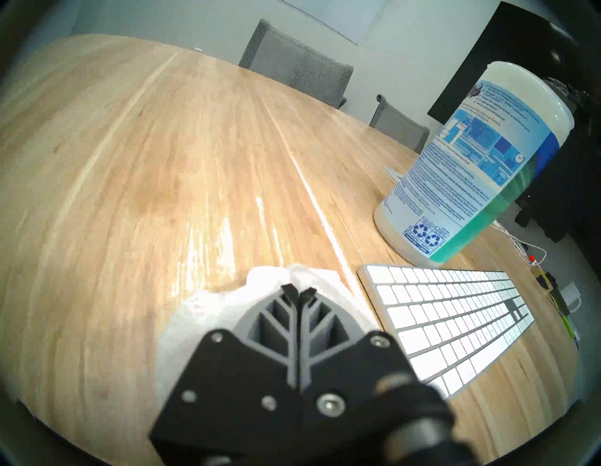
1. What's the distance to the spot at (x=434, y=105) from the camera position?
around 129.6cm
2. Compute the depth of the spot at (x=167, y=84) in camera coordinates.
around 30.0cm
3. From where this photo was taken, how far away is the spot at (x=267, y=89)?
around 55.9cm
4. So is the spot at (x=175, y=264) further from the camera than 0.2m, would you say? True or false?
false
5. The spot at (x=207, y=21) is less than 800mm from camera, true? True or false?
false
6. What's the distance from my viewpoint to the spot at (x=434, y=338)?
around 16.5cm
